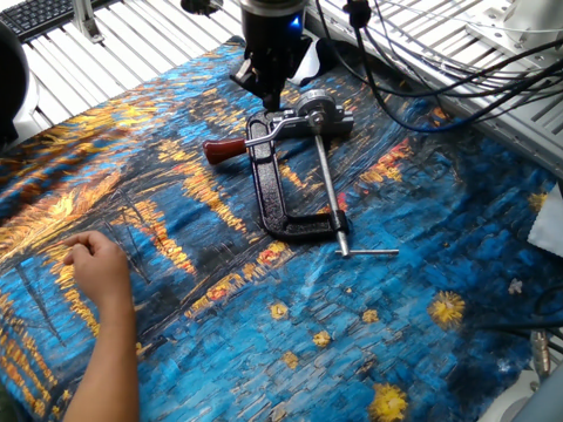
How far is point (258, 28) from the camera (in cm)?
62.3
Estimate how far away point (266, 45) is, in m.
0.637
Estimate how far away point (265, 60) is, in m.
0.669
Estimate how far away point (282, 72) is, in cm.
70.4
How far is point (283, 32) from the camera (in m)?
0.624
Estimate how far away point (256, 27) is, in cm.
62.3
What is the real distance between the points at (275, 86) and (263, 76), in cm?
2.1
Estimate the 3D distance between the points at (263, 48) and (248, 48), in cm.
1.9
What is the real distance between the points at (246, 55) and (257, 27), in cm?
5.0
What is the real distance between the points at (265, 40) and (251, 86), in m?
0.065
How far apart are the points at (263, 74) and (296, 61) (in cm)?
5.5
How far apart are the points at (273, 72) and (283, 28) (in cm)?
7.4
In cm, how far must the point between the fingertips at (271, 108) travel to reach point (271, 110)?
0.9
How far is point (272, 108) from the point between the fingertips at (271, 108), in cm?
1.4
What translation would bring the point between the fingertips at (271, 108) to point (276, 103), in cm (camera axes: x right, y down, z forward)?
0.6, -0.3, -1.9
